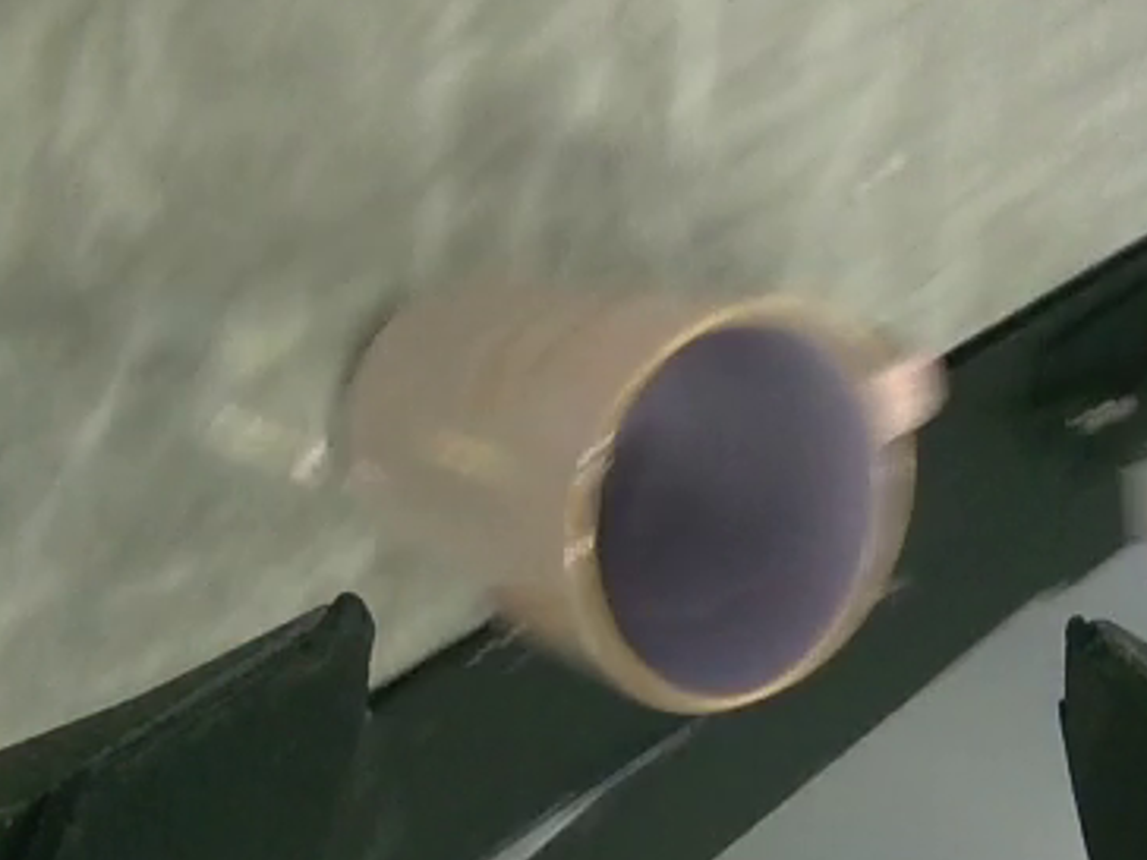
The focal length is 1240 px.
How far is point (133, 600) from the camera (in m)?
0.290
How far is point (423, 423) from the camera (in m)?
0.280
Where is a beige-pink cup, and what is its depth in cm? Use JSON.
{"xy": [672, 477], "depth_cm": 31.0}
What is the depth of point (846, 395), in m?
0.275
